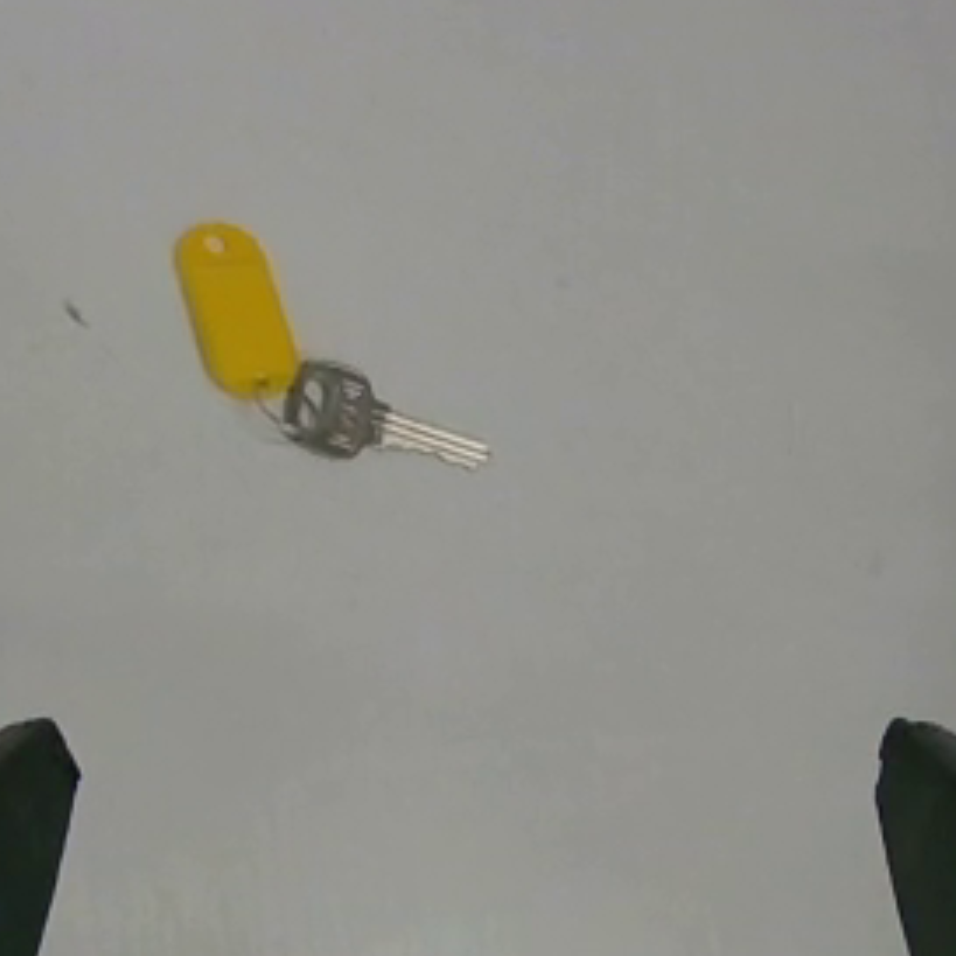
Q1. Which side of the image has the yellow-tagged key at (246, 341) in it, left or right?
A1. left

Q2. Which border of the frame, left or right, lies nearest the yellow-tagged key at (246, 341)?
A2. left

